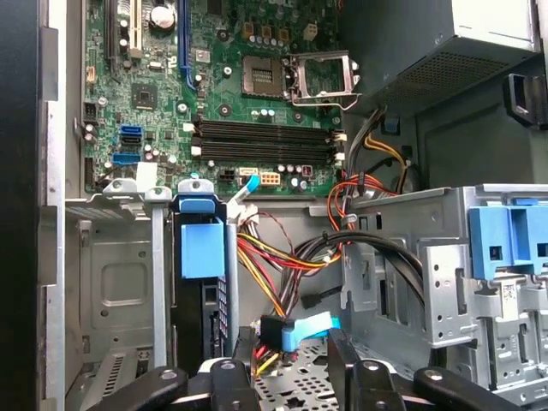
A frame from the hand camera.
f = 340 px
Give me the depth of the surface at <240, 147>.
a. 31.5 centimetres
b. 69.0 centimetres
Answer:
a.
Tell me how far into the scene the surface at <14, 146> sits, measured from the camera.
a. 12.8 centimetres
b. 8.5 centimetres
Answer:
a.
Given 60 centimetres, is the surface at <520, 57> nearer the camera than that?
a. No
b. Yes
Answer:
b.
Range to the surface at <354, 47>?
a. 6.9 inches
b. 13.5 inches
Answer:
b.
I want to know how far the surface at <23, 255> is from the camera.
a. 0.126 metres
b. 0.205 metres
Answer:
a.
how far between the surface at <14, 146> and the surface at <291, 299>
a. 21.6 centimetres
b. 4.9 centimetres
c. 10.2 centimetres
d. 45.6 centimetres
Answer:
a.
